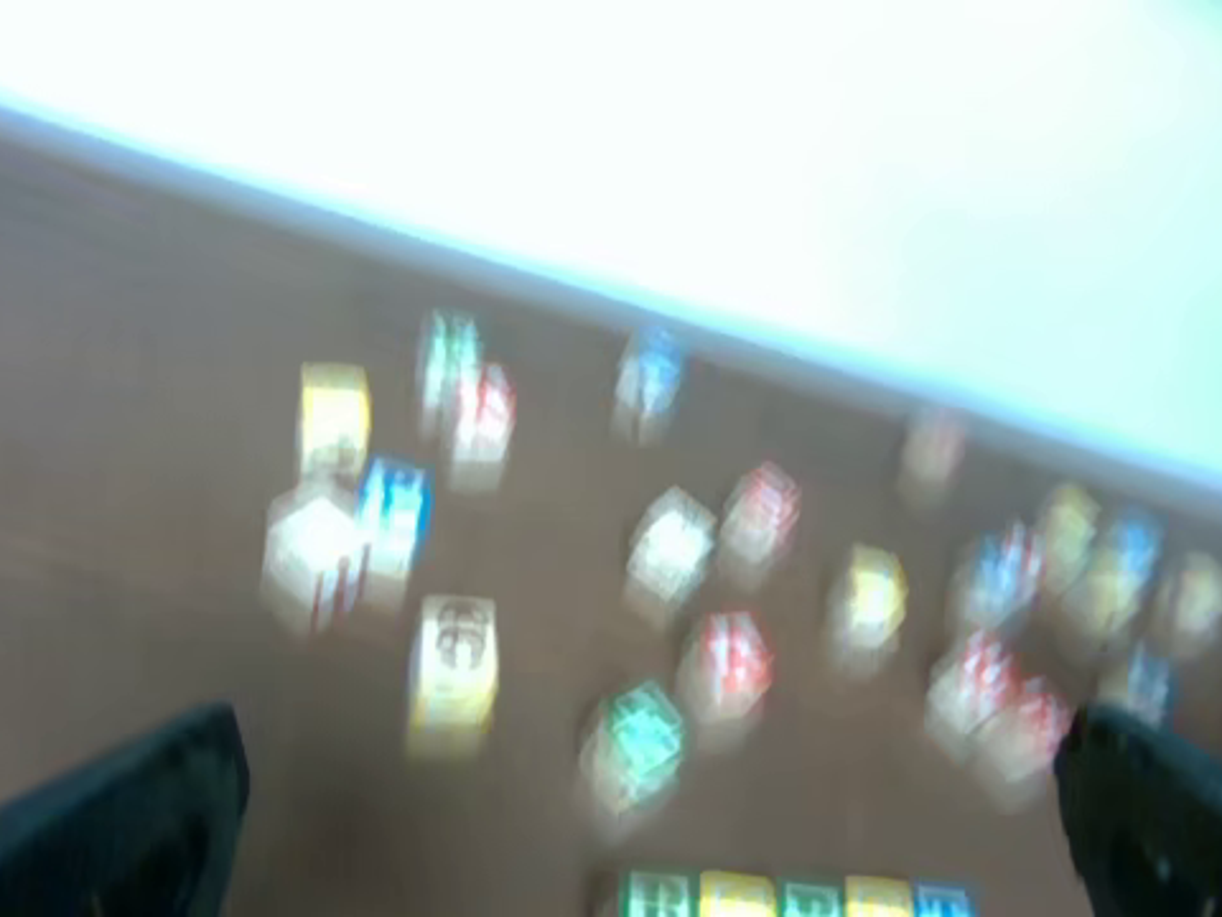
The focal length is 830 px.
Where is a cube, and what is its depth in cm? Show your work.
Pixel: (337, 419)
Endpoints: (299, 424), (370, 424)
Size in the image = 370 - 299 = 71 px
Physical size ≈ 3.2 cm
Distance from the camera = focal length × physical size / size in the image = 830 × 3.2 / 71 = 37.4 cm
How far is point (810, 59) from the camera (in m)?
0.544
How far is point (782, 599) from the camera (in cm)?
46.9
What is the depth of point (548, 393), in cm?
52.6
